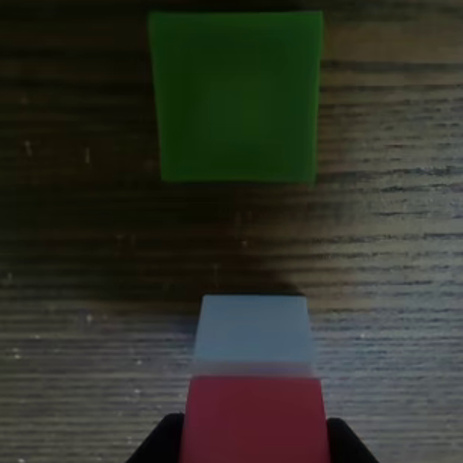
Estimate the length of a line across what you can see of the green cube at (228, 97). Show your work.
Actual size: about 2.6 cm
Edges: (156, 97), (317, 97)
Size in the image = 317 - 156 = 161 px
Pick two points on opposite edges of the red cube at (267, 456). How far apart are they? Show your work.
Actual size: about 2.5 cm
Edges: (180, 456), (329, 456)
Size in the image = 329 - 180 = 149 px
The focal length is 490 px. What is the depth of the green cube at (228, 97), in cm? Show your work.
Depth = focal length * actual size / size in the image = 490 * 2.6 / 161 = 7.9 cm
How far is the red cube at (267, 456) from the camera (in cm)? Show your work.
Depth = focal length * actual size / size in the image = 490 * 2.5 / 149 = 8.2 cm
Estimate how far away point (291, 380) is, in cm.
9.5
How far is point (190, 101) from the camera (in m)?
0.079
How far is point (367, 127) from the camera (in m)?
0.105
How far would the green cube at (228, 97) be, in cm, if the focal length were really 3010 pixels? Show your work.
Depth = focal length * actual size / size in the image = 3010 * 2.6 / 161 = 48.6 cm
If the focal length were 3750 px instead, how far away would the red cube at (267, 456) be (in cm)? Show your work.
Depth = focal length * actual size / size in the image = 3750 * 2.5 / 149 = 62.9 cm
